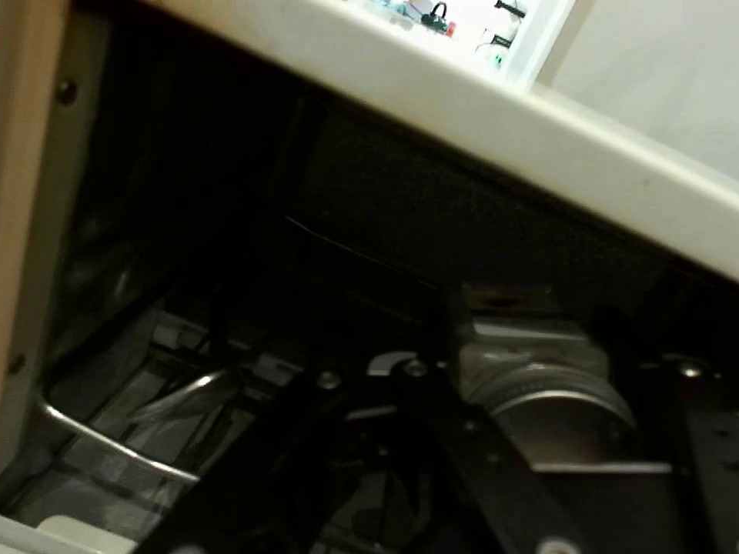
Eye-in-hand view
**depth from camera for the point at x=59, y=101**
Maybe 0.127 meters.

**Quick check: how far is the point at x=631, y=96 from the point at x=298, y=23?**
Looks like 1.404 meters.

**How far does the camera sit from the point at x=298, y=23?**
Around 0.104 meters.

**What's the depth of the point at x=583, y=426 in this frame?**
Depth: 0.129 meters.

**Estimate the camera's range to the point at x=631, y=96.**
The point at x=631, y=96 sits about 1.296 meters away.

